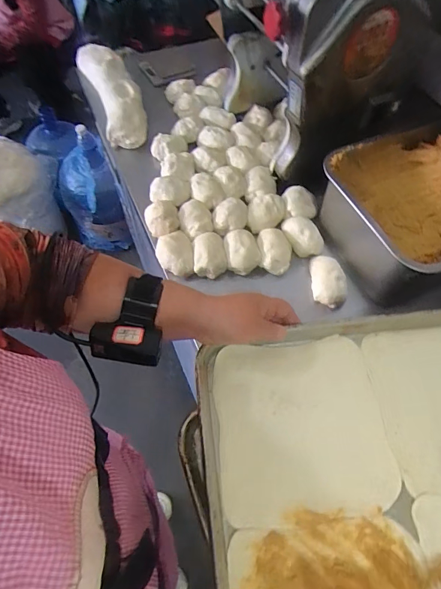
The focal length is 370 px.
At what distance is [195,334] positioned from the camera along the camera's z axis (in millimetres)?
406

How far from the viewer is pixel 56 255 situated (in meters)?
0.37

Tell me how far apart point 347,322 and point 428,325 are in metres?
0.11

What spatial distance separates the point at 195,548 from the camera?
1.06 m

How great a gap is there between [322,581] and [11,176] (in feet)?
4.44

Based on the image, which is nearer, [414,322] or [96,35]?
[414,322]

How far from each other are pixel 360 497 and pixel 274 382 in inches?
5.57

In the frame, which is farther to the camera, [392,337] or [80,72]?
[80,72]

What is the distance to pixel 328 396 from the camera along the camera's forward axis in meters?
0.43

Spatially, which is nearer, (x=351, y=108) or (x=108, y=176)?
(x=351, y=108)

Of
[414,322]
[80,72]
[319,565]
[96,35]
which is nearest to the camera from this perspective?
[319,565]

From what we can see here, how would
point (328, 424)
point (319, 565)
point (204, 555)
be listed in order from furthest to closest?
point (204, 555), point (328, 424), point (319, 565)

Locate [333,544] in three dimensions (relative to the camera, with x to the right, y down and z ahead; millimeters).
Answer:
(109, 241, 361)

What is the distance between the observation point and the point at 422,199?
0.63 meters

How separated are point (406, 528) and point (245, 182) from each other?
0.60 m

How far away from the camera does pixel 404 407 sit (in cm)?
42.9

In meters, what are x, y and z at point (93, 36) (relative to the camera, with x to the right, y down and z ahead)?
(-0.431, -0.874, 1.270)

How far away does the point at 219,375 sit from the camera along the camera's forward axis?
1.445 ft

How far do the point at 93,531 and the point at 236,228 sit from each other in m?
0.53

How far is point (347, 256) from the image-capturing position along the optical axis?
0.69 metres

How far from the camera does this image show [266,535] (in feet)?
1.20

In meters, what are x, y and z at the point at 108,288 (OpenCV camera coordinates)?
(-0.116, -0.007, 0.388)

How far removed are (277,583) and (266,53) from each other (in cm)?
84.7
